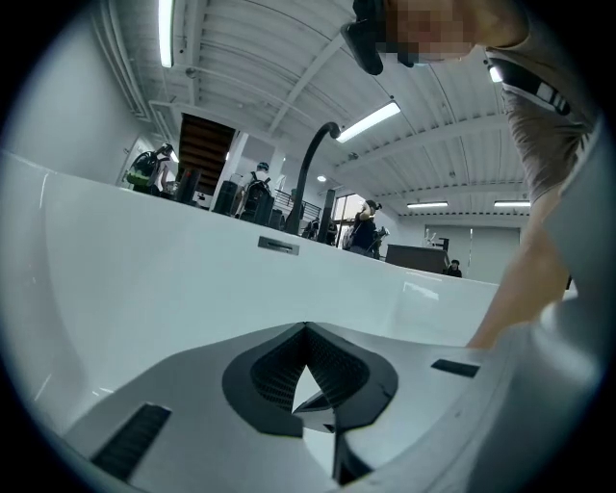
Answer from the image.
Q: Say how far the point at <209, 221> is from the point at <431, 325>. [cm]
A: around 95.6 cm
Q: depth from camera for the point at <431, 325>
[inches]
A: around 20.6 in
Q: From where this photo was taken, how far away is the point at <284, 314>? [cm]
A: around 38.4 cm
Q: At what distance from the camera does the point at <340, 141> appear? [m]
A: around 2.222 m
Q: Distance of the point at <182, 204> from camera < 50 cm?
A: yes
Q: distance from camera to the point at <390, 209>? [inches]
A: around 204.3 in
